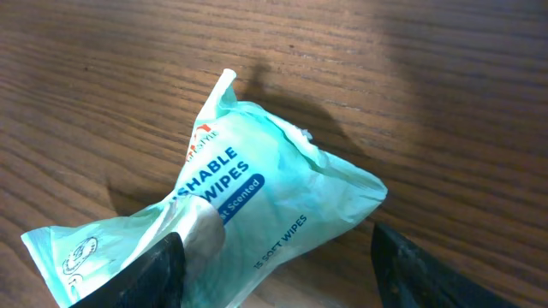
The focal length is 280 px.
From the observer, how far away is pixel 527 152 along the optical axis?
0.099m

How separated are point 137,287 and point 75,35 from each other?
17.5 centimetres

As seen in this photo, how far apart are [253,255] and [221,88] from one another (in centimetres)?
6.1

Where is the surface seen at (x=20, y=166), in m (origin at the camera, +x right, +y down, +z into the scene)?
(-0.148, 0.008, 0.162)

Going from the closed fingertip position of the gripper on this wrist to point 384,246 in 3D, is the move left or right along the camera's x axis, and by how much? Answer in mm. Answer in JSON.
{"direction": "right", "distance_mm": 35}

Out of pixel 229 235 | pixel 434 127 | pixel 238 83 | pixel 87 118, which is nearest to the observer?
pixel 229 235

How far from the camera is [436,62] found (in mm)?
113

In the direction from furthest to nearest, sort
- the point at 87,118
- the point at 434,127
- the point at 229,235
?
the point at 87,118
the point at 434,127
the point at 229,235

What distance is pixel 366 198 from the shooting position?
9.5 centimetres

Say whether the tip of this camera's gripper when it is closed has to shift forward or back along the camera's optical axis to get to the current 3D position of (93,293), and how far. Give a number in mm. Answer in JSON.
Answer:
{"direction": "back", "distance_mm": 33}

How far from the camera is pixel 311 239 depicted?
9.3 centimetres

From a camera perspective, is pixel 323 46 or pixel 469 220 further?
pixel 323 46

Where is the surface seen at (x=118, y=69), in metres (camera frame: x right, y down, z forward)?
(-0.087, -0.047, 0.157)

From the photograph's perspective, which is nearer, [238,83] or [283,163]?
[283,163]

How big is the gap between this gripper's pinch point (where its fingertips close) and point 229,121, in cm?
4.8

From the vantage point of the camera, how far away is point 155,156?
139 millimetres

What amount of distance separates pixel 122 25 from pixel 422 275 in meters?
0.190

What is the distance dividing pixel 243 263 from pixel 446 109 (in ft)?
0.317

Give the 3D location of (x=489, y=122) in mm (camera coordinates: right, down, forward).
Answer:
(83, -11, 104)

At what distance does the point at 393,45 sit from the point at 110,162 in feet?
0.490

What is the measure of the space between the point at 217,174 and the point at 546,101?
12.1 cm

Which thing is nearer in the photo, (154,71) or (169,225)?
(169,225)

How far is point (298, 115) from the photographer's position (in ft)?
0.407

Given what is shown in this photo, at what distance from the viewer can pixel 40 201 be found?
15.3 centimetres

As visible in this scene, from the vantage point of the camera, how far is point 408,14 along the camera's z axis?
120 millimetres

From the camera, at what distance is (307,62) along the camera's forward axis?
12.8cm

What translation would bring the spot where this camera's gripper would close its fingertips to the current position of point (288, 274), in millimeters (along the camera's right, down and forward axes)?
(7, 14, 17)
